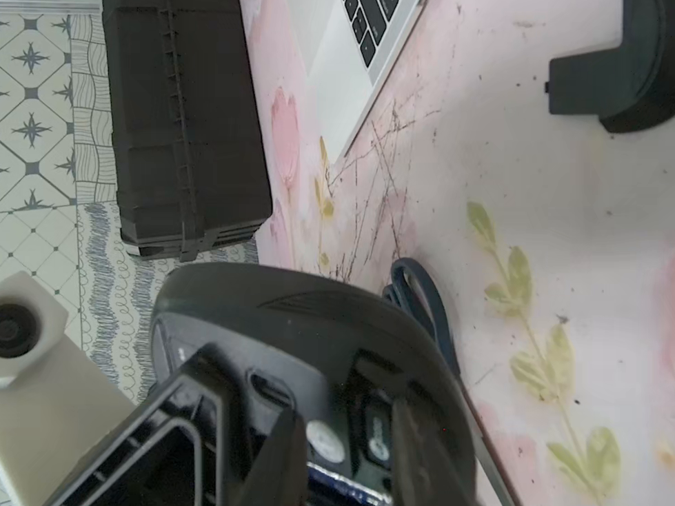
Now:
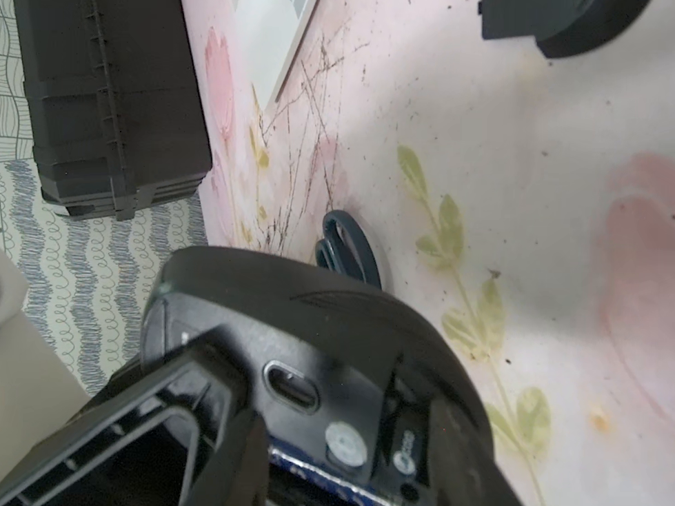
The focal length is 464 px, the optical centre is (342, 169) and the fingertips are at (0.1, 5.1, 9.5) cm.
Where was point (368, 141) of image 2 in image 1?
[437, 196]
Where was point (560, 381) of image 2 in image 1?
[629, 420]
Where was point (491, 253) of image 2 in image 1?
[559, 300]
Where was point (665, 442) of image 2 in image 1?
out of view
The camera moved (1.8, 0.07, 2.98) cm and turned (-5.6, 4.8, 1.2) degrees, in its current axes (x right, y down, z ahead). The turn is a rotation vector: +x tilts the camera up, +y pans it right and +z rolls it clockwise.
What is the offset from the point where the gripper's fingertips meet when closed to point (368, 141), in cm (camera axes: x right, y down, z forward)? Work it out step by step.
In image 1: (437, 196)
Lens distortion: small
With the camera's turn undone = (437, 196) rotated by (5.6, -4.8, -1.2) degrees = (397, 149)
Parallax in x = 397 - 368 = 29 px
Pixels from centre = 397 - 342 = 55 px
Depth = (focal length × move right - pixels from centre × move ahead) / parallax = (464 × 1.8 - 55 × 2.98) / 29 = (835.2 - 163.9) / 29 = 671.3 / 29 = 23.1 cm
Right of the camera = (x - centre x) × depth / focal length = (368 - 342) × 23.1 / 464 = 1.3 cm
Down from the camera = (y - centre y) × depth / focal length = (141 - 169) × 23.1 / 464 = -1.4 cm
Offset = (right, down, depth) - fingertips = (1.3, -1.4, 23.1) - (0.1, 5.1, 9.5) = (1.2, -6.5, 13.6) cm
Would the fingertips close on that exact spot? no
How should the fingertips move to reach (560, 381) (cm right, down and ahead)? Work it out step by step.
In image 1: (629, 420)
Lens distortion: small, but non-square pixels can throw off triangulation
Estimated depth ≈ 14.6 cm
Right of the camera ≈ 6.9 cm
Down from the camera ≈ 6.2 cm
Offset = (right, down, depth) - fingertips = (6.9, 6.2, 14.6) - (0.1, 5.1, 9.5) = (6.8, 1.1, 5.1) cm
Would the fingertips close on that exact spot? no
